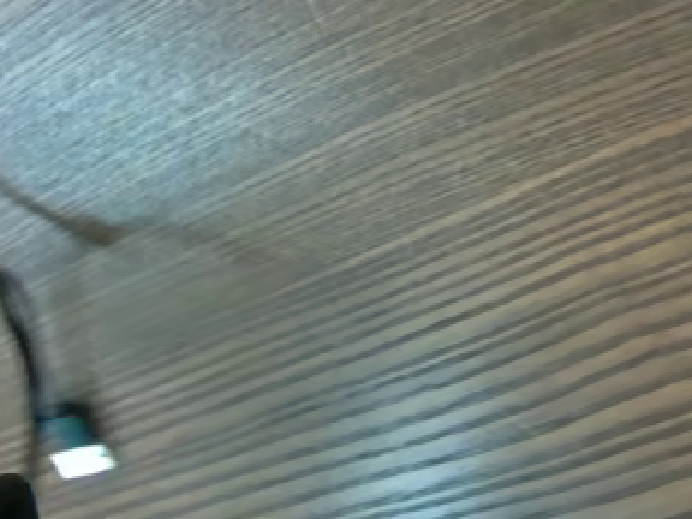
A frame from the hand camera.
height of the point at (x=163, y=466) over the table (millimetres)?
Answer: It's 0 mm up.
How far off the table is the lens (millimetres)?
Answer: The camera is at 215 mm.
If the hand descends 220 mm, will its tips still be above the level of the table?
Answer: no
